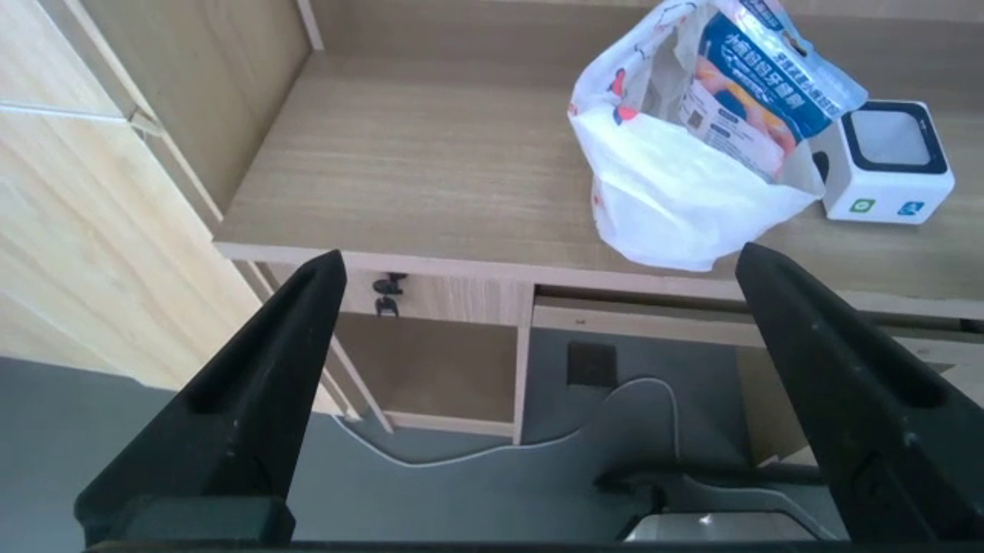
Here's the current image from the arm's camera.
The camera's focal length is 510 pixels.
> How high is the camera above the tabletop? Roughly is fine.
15 inches.
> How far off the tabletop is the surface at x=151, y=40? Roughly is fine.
6 inches.
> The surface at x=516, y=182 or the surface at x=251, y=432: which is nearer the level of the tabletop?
The surface at x=516, y=182.
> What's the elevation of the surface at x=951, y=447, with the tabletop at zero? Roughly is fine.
12 inches.
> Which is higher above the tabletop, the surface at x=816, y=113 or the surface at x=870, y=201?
The surface at x=816, y=113.
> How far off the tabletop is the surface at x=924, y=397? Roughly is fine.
12 inches.
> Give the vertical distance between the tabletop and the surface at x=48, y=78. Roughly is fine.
5 inches.
